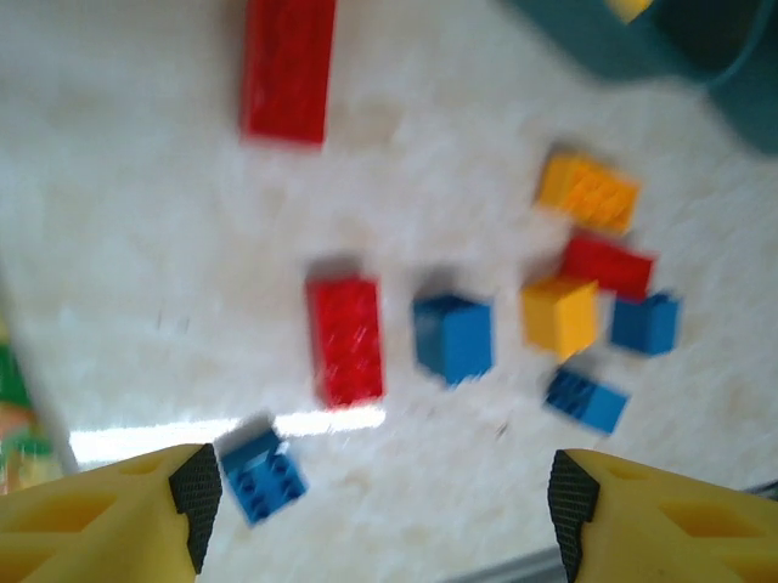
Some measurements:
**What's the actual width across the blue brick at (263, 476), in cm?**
2.9 cm

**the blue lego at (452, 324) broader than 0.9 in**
Yes

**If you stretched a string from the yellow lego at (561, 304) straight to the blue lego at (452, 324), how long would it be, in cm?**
7.6 cm

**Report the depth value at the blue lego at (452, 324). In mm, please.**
242 mm

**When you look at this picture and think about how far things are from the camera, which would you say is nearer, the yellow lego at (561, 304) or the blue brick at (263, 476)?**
The blue brick

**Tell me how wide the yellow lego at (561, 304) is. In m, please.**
0.042 m

